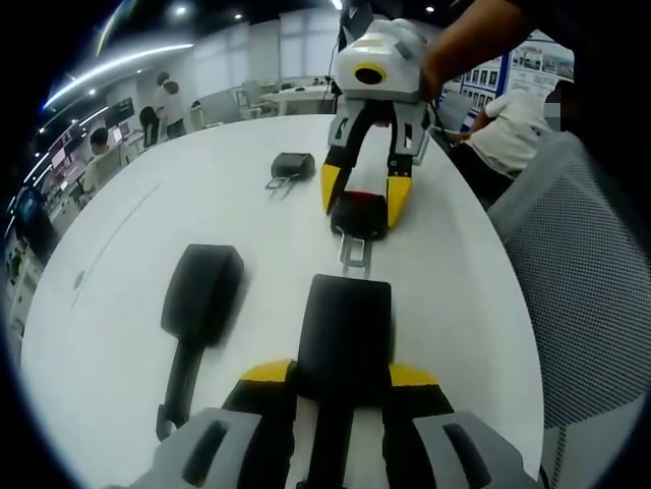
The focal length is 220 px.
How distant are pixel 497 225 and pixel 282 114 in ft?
7.20

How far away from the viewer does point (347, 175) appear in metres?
0.21

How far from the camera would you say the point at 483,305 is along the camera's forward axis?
0.486ft

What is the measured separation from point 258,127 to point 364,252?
0.51 metres

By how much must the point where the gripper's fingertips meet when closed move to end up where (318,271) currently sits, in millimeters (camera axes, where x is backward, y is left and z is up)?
(-53, 16, 50)

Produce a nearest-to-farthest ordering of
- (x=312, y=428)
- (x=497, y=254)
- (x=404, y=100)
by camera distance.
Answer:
(x=312, y=428) → (x=404, y=100) → (x=497, y=254)

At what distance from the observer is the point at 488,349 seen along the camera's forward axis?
0.12 meters

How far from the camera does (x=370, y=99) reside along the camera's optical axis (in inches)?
6.69

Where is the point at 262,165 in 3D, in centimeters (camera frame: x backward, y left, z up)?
(-29.9, 11.2, 14.9)

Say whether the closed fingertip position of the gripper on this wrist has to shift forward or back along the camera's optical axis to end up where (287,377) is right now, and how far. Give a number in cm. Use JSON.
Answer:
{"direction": "back", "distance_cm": 2.8}

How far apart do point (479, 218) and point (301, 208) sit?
22.0cm

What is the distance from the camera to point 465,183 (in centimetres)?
28.5

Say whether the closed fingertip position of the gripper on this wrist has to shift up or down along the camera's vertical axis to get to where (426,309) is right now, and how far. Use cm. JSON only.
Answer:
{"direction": "up", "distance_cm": 2.3}

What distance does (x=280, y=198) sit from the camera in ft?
0.77

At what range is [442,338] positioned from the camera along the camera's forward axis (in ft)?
0.43

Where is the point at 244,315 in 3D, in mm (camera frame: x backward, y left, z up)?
(-141, 65, -39)

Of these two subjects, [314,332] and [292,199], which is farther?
[292,199]

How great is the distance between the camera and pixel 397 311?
0.15 meters

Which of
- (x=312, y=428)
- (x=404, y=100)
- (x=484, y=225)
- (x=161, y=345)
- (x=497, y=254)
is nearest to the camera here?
(x=312, y=428)

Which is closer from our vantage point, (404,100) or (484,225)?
(404,100)

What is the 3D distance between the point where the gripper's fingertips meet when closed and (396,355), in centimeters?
3.8

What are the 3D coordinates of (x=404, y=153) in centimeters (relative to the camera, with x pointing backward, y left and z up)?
(-17.1, -6.3, 9.8)

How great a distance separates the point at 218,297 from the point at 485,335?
0.20 metres

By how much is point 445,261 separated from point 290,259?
0.452ft

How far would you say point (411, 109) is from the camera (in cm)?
16.0

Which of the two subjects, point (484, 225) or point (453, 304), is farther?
point (484, 225)

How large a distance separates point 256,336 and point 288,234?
0.10m
